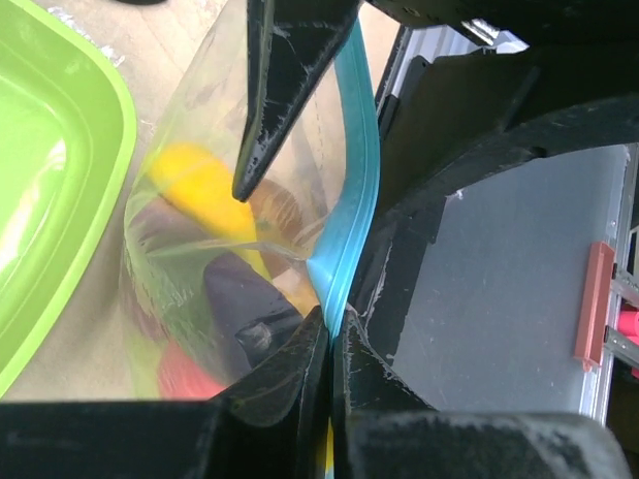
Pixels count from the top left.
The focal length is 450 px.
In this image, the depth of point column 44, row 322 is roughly 0.271 m.
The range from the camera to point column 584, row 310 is 0.689 m.
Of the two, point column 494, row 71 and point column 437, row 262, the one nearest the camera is point column 494, row 71.
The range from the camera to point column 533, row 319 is 0.626 m.
